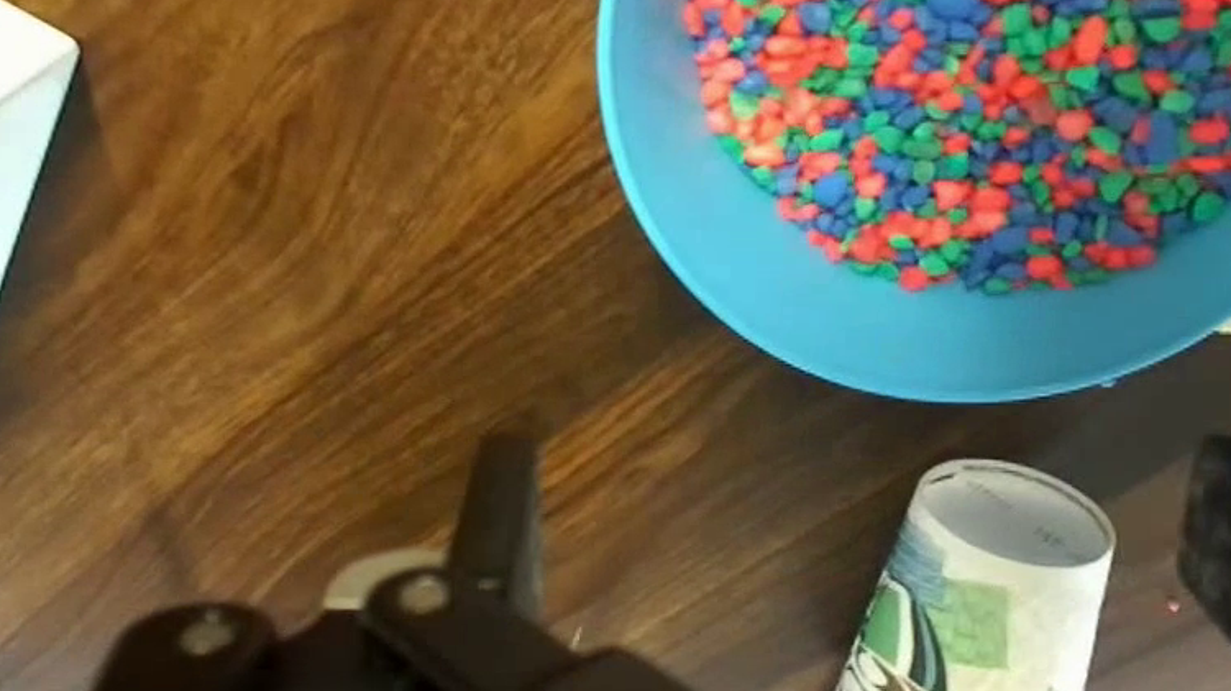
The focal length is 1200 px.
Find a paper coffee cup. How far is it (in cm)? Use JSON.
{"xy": [972, 652], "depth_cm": 36.1}
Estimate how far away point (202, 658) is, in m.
0.103
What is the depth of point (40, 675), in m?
0.510
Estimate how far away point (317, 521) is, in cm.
44.7
